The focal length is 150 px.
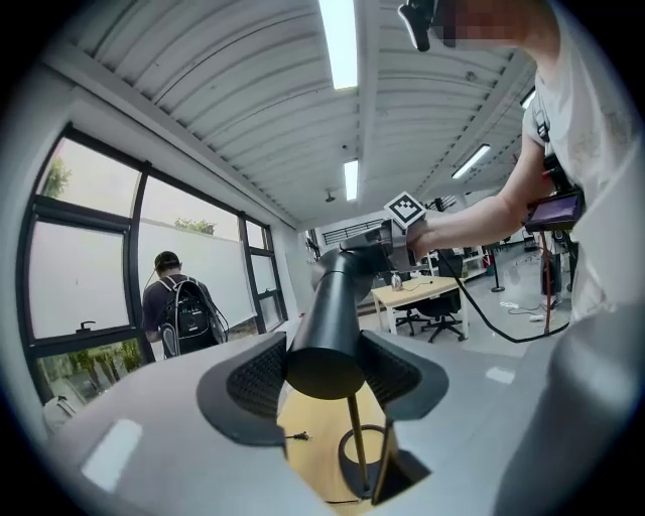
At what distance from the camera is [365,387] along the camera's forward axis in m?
0.472

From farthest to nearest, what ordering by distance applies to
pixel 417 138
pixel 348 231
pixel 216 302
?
pixel 348 231
pixel 417 138
pixel 216 302

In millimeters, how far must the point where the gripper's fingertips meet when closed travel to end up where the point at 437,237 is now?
283

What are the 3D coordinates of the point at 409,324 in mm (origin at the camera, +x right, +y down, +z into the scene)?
(1553, 1164, 2343)

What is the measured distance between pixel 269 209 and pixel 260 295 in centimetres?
169.5

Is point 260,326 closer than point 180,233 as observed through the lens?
No

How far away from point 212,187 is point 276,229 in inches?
74.46

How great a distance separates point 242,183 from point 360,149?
181.9 cm

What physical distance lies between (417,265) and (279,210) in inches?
135.37

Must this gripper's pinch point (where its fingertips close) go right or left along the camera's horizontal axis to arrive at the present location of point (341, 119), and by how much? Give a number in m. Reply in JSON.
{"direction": "right", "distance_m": 0.229}

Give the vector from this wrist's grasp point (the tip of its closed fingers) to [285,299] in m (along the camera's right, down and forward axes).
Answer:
(-0.804, 0.879, 3.170)

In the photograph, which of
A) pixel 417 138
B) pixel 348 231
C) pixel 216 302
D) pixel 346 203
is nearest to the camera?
pixel 216 302

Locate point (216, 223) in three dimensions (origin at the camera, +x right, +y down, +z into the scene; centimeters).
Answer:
(-153.3, -51.0, 193.7)

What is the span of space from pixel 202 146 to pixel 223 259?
4.765 ft

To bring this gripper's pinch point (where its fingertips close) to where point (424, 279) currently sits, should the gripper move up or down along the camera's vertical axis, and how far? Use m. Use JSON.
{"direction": "down", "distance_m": 0.285}

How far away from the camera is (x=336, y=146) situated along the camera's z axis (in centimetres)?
191.2

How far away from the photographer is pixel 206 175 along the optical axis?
1.418 m

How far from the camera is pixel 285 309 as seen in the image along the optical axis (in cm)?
325.0

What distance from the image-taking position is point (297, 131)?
1527 mm

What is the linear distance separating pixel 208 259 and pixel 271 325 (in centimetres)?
174.5

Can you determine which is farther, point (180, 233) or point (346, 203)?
point (346, 203)

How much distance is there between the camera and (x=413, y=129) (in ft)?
5.420

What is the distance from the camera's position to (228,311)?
1769 millimetres

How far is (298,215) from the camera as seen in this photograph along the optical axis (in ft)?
13.355

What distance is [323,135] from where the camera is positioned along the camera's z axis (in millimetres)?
1666

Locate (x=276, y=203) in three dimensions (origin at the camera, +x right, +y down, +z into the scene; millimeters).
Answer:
(-983, -1211, 3164)

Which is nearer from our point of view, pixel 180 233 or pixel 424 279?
pixel 180 233
